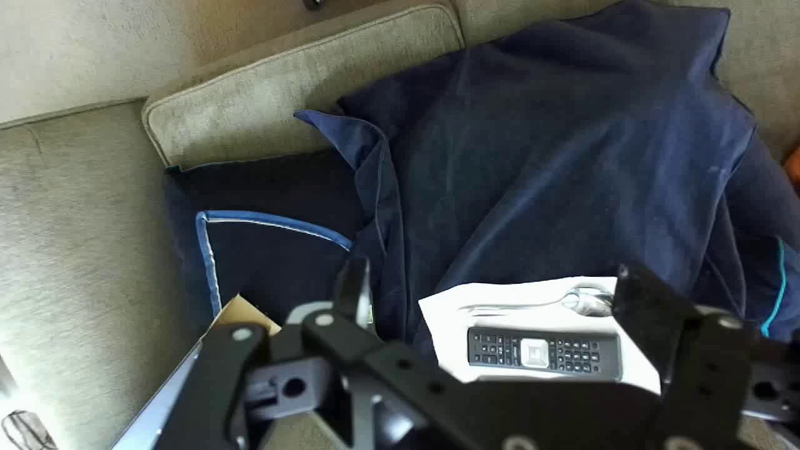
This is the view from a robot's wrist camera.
- object width the black remote (inches): 2
- the black remote camera range (inches): 22
- the black remote size along longest axis (inches): 7
